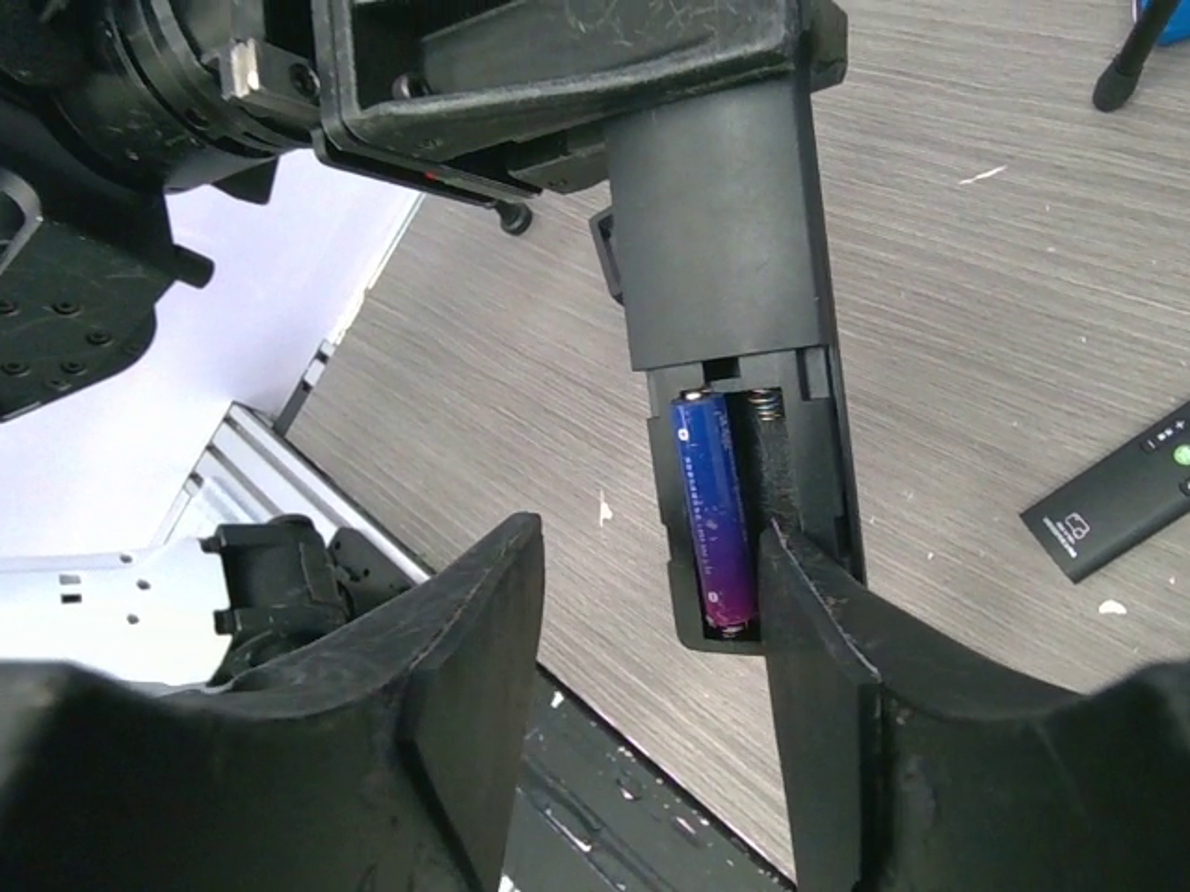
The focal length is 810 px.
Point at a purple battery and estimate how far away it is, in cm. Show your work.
Location: (703, 437)
Edges: (695, 390), (736, 632)
Apparent size = sqrt((736 - 695)^2 + (632 - 390)^2) = 245 px
True size ≈ 4.3 cm
Depth = focal length * true size / apparent size = 810 * 4.3 / 245 = 14.2 cm
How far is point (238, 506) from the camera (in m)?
0.677
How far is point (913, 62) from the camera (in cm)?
48.7
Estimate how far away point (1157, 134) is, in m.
0.407
